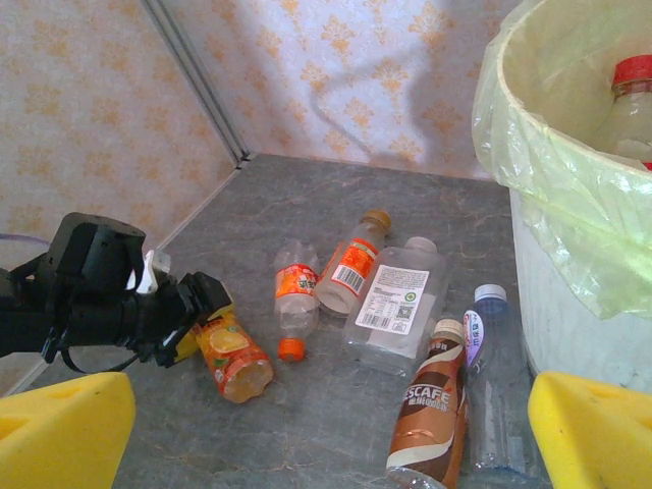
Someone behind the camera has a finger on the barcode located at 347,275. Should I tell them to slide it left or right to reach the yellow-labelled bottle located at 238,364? left
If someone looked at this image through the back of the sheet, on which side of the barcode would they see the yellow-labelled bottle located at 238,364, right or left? right
